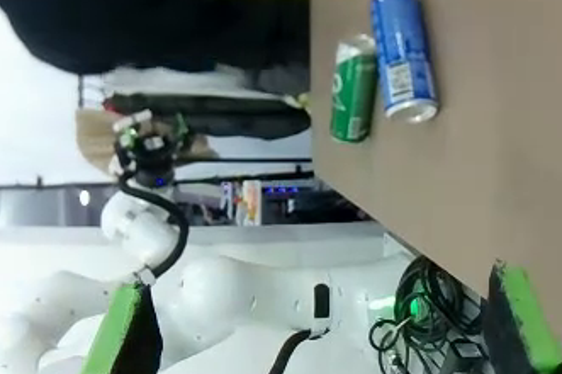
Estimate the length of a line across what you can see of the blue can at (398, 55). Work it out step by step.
True size ~ 5.0 cm
Endpoints: (377, 59), (426, 52)
Size in pixels = sqrt((426 - 377)**2 + (59 - 52)**2) = 49 px
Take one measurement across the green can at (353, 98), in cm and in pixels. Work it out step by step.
True size ~ 14.1 cm
Endpoints: (351, 142), (357, 37)
Size in pixels = sqrt((357 - 351)**2 + (142 - 37)**2) = 105 px
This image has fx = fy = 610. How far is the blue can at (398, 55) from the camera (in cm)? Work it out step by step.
Depth = focal length * true size / size in pixels = 610 * 5.0 / 49 = 62.2 cm
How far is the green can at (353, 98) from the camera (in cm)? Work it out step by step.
Depth = focal length * true size / size in pixels = 610 * 14.1 / 105 = 81.9 cm
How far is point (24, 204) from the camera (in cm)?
251.4
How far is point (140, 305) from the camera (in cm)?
13.3
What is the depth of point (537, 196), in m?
0.42
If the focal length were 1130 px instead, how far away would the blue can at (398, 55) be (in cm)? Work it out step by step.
Depth = focal length * true size / size in pixels = 1130 * 5.0 / 49 = 115.3 cm
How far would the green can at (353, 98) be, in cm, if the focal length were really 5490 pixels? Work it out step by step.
Depth = focal length * true size / size in pixels = 5490 * 14.1 / 105 = 737.2 cm
